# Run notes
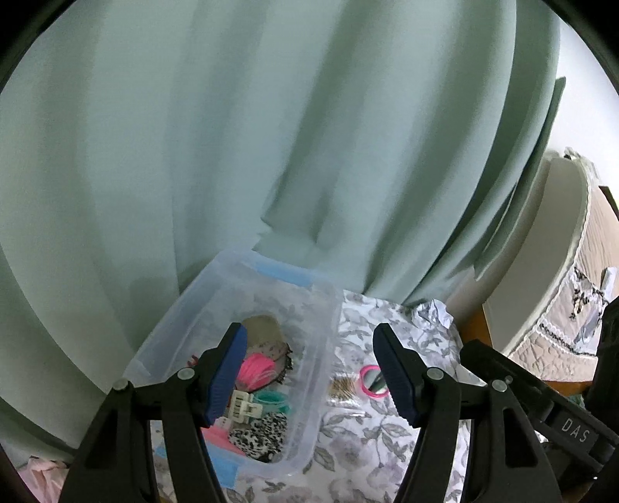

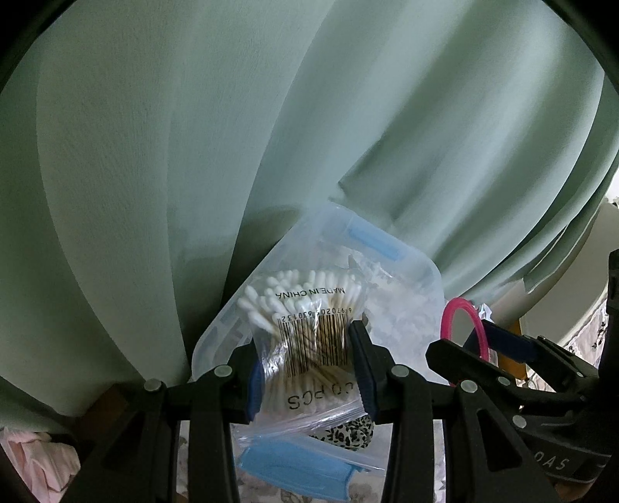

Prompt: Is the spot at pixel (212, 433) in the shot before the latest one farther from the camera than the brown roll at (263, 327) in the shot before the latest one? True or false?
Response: False

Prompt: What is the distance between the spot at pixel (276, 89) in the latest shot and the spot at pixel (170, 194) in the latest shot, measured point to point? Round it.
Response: 15 cm

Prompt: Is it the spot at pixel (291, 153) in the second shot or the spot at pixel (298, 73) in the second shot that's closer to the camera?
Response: The spot at pixel (298, 73) in the second shot

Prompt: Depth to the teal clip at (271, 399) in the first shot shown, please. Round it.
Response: 34 cm

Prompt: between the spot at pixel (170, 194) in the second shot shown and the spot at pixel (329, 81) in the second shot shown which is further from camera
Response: The spot at pixel (329, 81) in the second shot shown

